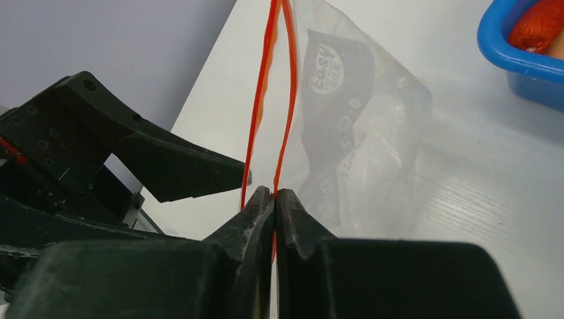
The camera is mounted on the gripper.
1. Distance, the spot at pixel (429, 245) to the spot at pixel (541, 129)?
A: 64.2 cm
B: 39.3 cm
B
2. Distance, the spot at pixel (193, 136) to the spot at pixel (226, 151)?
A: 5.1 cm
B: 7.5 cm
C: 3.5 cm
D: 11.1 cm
D
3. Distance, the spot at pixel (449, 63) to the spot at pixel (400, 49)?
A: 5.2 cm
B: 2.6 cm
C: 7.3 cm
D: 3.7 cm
C
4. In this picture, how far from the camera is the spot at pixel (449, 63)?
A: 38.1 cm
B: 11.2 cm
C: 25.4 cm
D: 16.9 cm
A
